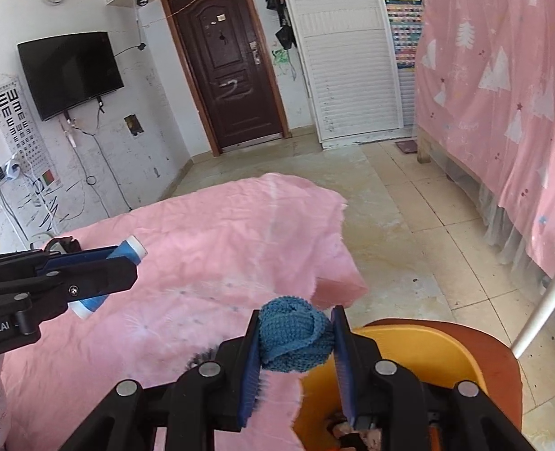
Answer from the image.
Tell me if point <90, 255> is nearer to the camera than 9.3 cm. Nope.
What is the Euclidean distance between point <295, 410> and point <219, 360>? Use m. 0.12 m.
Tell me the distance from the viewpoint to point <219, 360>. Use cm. 8 cm.
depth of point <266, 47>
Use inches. 95 in.
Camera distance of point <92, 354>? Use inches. 7 in.
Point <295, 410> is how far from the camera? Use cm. 17 cm.
